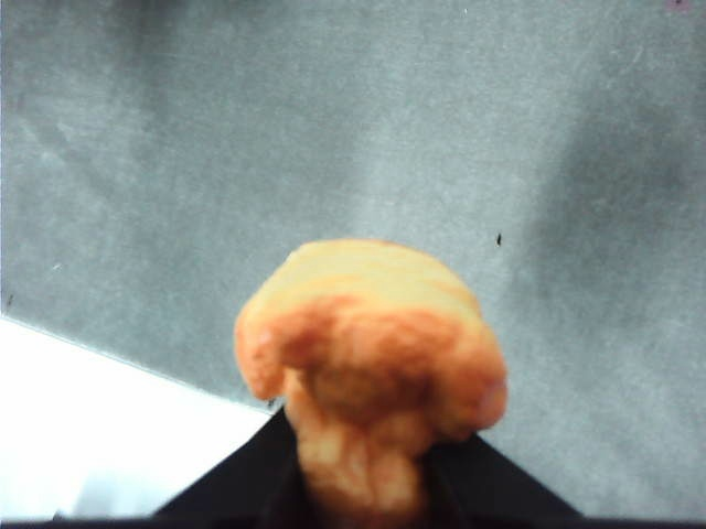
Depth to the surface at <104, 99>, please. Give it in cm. 33.2cm
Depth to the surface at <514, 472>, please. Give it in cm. 7.6cm
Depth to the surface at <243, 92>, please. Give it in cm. 29.9cm
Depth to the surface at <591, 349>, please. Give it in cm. 24.3cm
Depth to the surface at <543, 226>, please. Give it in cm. 24.8cm
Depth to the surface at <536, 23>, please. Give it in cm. 24.5cm
